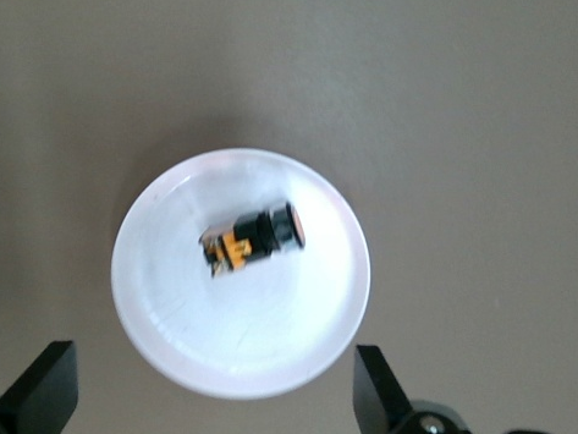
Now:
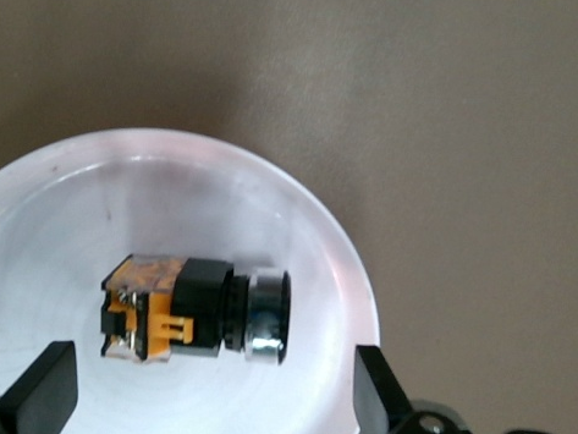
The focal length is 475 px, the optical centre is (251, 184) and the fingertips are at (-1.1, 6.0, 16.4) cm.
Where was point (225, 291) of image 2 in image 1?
[260, 222]
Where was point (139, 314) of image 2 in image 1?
[222, 249]
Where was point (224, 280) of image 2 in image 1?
[258, 217]
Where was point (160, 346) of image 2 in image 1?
[238, 260]
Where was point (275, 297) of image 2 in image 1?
[284, 216]
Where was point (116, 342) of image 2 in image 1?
[217, 267]
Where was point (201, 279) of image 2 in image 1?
[245, 221]
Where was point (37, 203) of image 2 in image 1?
[154, 219]
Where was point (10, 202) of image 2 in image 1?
[140, 224]
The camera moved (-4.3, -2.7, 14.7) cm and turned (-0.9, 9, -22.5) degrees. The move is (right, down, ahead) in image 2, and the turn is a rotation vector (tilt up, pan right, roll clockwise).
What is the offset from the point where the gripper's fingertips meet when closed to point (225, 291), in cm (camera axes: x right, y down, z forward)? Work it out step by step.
In image 1: (260, 222)
Lens distortion: small
Without the rotation = (260, 222) rotated by (0.9, -9, 22.5) degrees = (173, 201)
Disparity in y = 201 - 291 = -90 px
Pixels from centre = 201 - 184 = 17 px
Depth = (focal length * move down - pixels from centre * move ahead) / disparity = (475 * (-2.7) - 17 * 14.7) / (-90) = (-1282.5 - 249.9) / (-90) = -1532.4 / (-90) = 17.0 cm
Right of the camera = (x - centre x) * depth / focal length = (225 - 251) * 17.0 / 475 = -0.9 cm
Down from the camera = (y - centre y) * depth / focal length = (291 - 184) * 17.0 / 475 = 3.8 cm
From the fingertips = (right, down, depth) - fingertips = (-0.9, 3.8, 17.0) - (-1.1, 6.0, 16.4) = (0.2, -2.2, 0.6) cm
Would the fingertips close on that exact spot? no
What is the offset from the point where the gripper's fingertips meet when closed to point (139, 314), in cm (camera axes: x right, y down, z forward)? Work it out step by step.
In image 1: (222, 249)
Lens distortion: small
Without the rotation = (222, 249) rotated by (0.9, -9, 22.5) degrees = (126, 212)
Disparity in y = 212 - 314 = -102 px
Pixels from centre = 212 - 184 = 28 px
Depth = (focal length * move down - pixels from centre * move ahead) / disparity = (475 * (-2.7) - 28 * 14.7) / (-102) = (-1282.5 - 411.6) / (-102) = -1694.1 / (-102) = 16.6 cm
Right of the camera = (x - centre x) * depth / focal length = (139 - 251) * 16.6 / 475 = -3.9 cm
Down from the camera = (y - centre y) * depth / focal length = (314 - 184) * 16.6 / 475 = 4.5 cm
From the fingertips = (right, down, depth) - fingertips = (-3.9, 4.5, 16.6) - (-1.1, 6.0, 16.4) = (-2.8, -1.5, 0.2) cm
Would the fingertips close on that exact spot? maybe
